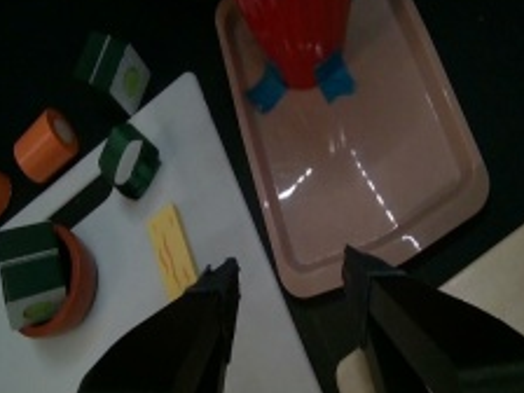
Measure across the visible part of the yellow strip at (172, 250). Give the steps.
Actual size ≈ 2.6 cm
Opposite edges: (157, 256), (188, 246)
Size in the image = √((188 − 157)² + (256 − 246)²) = 33 px
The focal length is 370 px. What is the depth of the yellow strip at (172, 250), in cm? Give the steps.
Depth = focal length × actual size ÷ size in the image = 370 × 2.6 ÷ 33 = 29.2 cm
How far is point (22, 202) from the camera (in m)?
0.351
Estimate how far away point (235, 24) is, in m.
0.322
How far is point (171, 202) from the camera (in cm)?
30.3
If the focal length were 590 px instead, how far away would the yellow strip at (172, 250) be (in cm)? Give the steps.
Depth = focal length × actual size ÷ size in the image = 590 × 2.6 ÷ 33 = 46.5 cm
